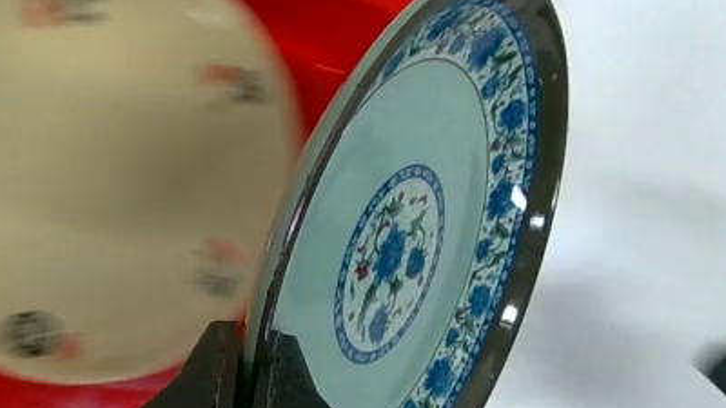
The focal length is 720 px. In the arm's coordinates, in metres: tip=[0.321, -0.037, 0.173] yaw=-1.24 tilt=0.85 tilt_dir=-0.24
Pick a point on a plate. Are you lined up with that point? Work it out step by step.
Plate: at (75, 144)
Where the gripper would land if lowered vertically: (81, 248)
Offset right in the picture ~ 0.000 m
Offset up in the picture ~ 0.037 m
Picture right, in the arm's axes = (cos(yaw), sin(yaw)) = (cos(-1.24), sin(-1.24)) = (0.325, -0.946)
Picture up, in the arm's axes = (-sin(yaw), cos(yaw)) = (0.946, 0.325)
Move = offset right * picture right + offset up * picture up = 0.000 * (0.325, -0.946) + 0.037 * (0.946, 0.325) = (0.035, 0.012) m
Target = tip + move = (0.321, -0.037) + (0.035, 0.012) = (0.356, -0.025) m
Length of the move = sqrt(0.035**2 + 0.012**2) = 0.037 m
Lined up (within 0.02 m)? 0.037 >= 0.02, so no
